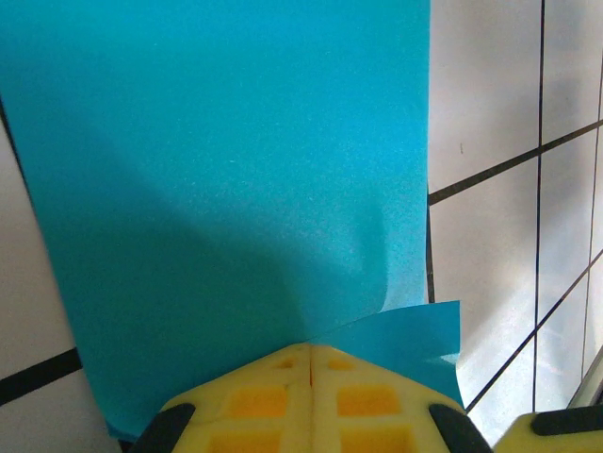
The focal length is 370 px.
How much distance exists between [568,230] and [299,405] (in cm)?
23.2

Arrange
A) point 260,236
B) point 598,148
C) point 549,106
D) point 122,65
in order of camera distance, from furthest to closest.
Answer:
point 598,148, point 549,106, point 260,236, point 122,65

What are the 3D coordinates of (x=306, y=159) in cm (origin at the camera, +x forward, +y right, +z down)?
(8.8, 0.2, -1.6)

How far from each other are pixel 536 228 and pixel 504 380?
79 millimetres

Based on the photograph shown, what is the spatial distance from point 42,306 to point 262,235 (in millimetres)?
42

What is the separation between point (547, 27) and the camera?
0.555 feet

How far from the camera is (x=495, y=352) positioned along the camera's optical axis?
175 millimetres

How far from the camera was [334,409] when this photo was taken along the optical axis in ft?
0.208

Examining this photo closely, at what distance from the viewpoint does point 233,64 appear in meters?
0.073

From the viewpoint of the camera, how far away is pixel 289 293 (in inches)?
3.52

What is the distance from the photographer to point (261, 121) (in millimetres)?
79

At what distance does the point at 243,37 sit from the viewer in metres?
0.074

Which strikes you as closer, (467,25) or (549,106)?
(467,25)

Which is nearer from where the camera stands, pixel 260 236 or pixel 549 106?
pixel 260 236

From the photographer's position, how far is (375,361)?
111mm

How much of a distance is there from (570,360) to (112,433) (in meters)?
0.308

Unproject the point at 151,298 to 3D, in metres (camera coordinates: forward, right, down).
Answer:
(0.069, -0.028, 0.013)

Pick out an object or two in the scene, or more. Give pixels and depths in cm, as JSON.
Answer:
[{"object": "paper", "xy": [226, 160], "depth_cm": 7.5}]
